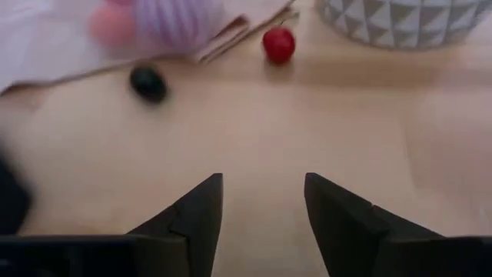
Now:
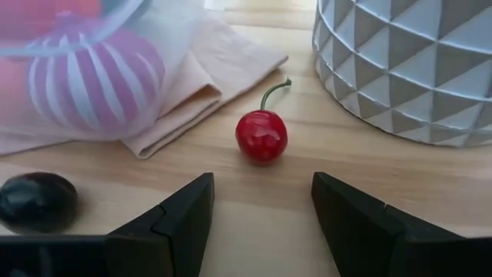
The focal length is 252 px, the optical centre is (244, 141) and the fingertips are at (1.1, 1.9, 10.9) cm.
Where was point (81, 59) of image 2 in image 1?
out of view
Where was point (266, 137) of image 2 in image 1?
[281, 44]
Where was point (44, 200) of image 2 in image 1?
[151, 81]
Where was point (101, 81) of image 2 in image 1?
[180, 6]
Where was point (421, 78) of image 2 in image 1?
out of view
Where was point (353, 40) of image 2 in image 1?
out of view
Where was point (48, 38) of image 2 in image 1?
out of view
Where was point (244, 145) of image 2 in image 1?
[267, 50]
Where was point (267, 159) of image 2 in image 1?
[282, 61]
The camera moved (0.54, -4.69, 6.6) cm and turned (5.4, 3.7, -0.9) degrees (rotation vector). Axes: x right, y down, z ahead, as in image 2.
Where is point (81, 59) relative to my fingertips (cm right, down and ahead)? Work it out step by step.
Match in image 1: out of view, so can't triangulate
Depth by eye ≈ 9.4 cm
Right of the camera = (x − centre x) × depth ÷ focal length = (81 − 244) × 9.4 ÷ 252 = -6.1 cm
Down from the camera = (y − centre y) × depth ÷ focal length = (59 − 141) × 9.4 ÷ 252 = -3.1 cm
Offset = (right, down, depth) − fingertips = (-6.1, -3.1, 9.4) − (1.1, 1.9, 10.9) = (-7.2, -5.0, -1.5) cm
Is that point where the fingertips would close? no
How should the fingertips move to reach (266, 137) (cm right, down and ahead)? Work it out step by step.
Match in image 1: (281, 44)
Lens distortion: small
Corrected for the turn = (281, 44) rotated by (-5.4, -3.7, 0.9) degrees = (265, 71)
Parallax in y = 71 − 137 = -66 px
Pixels from centre = 71 − 141 = -70 px
Depth = (focal length × move down − pixels from centre × move ahead) ÷ parallax = (252 × (-4.69) − (-70) × 6.6) ÷ (-66) = (-1181.88 − (-462)) ÷ (-66) = -719.88 ÷ (-66) = 10.9 cm
Right of the camera = (x − centre x) × depth ÷ focal length = (266 − 244) × 10.9 ÷ 252 = 1.0 cm
Down from the camera = (y − centre y) × depth ÷ focal length = (137 − 141) × 10.9 ÷ 252 = -0.2 cm
Offset = (right, down, depth) − fingertips = (1.0, -0.2, 10.9) − (1.1, 1.9, 10.9) = (-0.1, -2.1, 0.0) cm
Is that point where the fingertips would close? no
